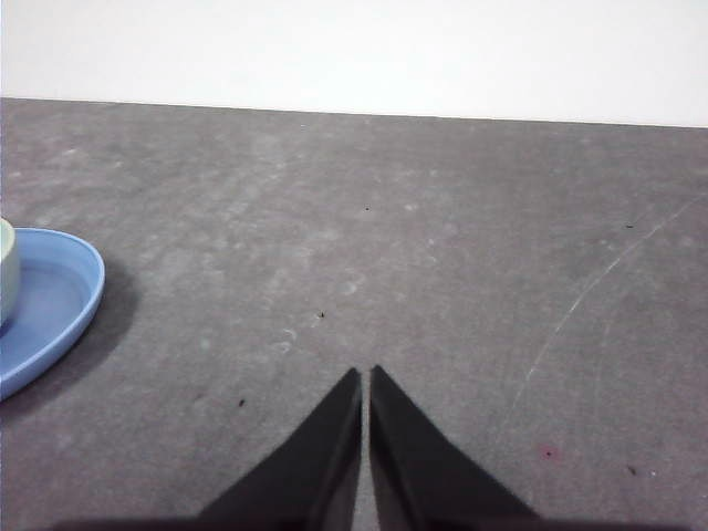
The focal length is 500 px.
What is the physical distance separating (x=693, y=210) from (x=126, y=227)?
50.1 cm

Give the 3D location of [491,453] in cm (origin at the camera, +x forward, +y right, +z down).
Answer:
(24.3, 6.2, 9.2)

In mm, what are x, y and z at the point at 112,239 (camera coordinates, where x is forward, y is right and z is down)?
(415, -207, -20)

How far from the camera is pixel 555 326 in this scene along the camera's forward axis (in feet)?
1.048

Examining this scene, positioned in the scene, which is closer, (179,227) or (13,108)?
(179,227)

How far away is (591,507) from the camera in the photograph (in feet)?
0.721

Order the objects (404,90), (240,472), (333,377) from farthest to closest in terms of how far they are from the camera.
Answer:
(404,90) > (333,377) > (240,472)

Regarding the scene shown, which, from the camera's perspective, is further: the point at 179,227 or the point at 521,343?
the point at 179,227

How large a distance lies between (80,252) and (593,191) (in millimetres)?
446

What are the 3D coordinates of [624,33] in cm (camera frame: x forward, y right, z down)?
(59.2, 30.9, -27.3)

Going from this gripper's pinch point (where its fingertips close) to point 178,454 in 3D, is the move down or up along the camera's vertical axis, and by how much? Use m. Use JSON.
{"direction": "down", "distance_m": 0.063}

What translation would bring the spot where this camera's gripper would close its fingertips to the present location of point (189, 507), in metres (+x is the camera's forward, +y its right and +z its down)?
(0.098, -0.077, 0.078)

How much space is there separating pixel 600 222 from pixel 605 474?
25.6cm

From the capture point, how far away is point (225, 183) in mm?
508

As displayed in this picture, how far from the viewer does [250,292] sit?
13.83 inches

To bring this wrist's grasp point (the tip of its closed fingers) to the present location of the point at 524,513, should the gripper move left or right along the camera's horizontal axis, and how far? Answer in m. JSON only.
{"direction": "right", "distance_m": 0.021}

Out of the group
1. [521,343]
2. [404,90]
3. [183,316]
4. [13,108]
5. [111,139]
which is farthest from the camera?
[13,108]

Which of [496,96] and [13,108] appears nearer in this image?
[496,96]

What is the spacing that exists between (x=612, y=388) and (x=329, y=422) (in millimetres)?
236

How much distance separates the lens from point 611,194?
477 millimetres

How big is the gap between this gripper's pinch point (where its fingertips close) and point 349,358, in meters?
0.176

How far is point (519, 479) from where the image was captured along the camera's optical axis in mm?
231

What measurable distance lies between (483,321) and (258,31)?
1.698 ft

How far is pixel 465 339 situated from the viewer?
1.019 ft

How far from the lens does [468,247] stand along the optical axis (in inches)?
15.75

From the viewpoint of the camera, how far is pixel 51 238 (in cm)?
36.9

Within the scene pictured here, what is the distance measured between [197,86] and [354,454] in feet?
2.306
